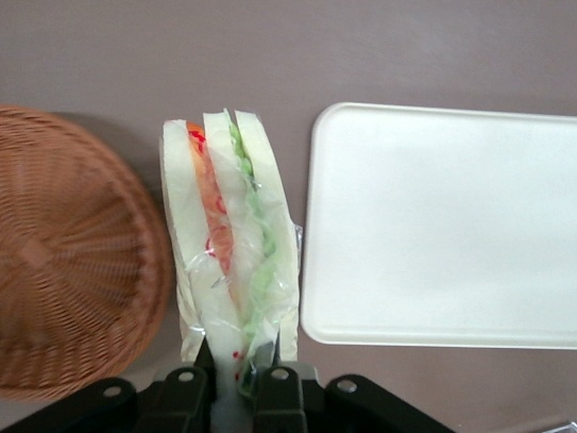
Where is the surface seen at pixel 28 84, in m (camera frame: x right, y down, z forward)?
(-0.256, -0.130, 0.402)

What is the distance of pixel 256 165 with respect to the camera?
16.5 cm

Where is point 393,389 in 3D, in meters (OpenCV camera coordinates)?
(0.127, 0.209, 0.500)

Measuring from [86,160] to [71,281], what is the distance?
13.2 cm

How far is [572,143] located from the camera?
0.430 meters

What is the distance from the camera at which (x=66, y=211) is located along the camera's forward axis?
0.421 metres

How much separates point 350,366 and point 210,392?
401 millimetres

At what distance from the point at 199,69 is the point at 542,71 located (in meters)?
0.348

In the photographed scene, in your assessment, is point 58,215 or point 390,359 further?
point 390,359

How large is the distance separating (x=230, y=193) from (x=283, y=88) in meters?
0.282

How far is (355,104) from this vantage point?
0.412m

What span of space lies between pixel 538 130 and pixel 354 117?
0.196 metres

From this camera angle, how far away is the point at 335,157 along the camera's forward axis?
1.398 feet

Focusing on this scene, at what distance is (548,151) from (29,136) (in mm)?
523

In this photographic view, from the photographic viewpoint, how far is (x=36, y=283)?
438 millimetres

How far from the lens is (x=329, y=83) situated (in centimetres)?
41.1

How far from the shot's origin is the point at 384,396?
0.106 metres

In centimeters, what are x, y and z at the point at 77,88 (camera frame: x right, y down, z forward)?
(-20.9, -12.6, 40.4)

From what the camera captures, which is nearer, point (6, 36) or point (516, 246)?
point (6, 36)

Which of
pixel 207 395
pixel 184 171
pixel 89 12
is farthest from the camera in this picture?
pixel 89 12

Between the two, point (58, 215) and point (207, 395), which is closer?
point (207, 395)

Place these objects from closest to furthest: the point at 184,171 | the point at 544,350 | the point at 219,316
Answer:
the point at 219,316 → the point at 184,171 → the point at 544,350

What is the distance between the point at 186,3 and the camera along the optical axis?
0.389 meters
